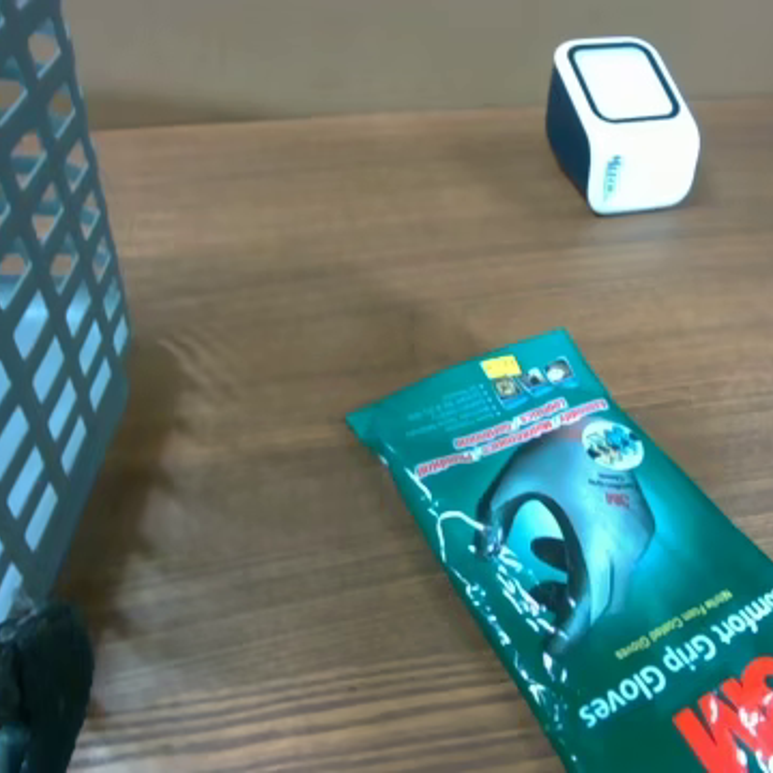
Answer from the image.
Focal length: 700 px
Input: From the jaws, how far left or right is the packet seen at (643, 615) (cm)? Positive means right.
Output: +7.9
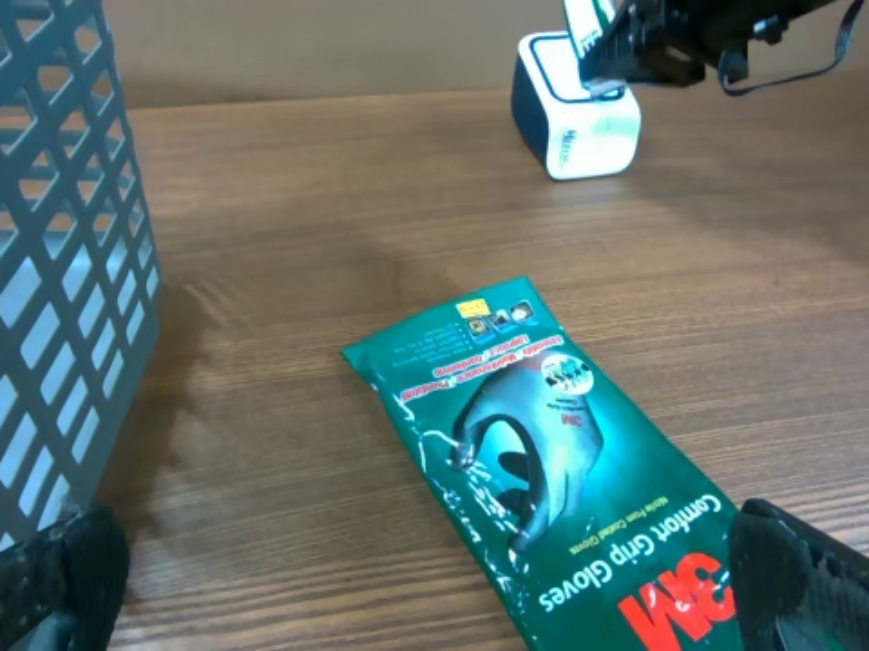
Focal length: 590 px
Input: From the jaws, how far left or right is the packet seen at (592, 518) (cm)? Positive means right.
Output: +7.9
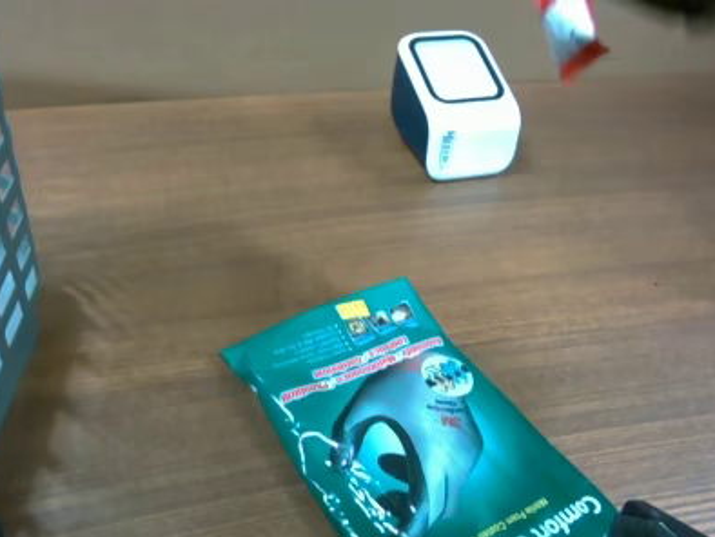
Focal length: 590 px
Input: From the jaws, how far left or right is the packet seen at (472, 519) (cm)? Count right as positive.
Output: +7.9
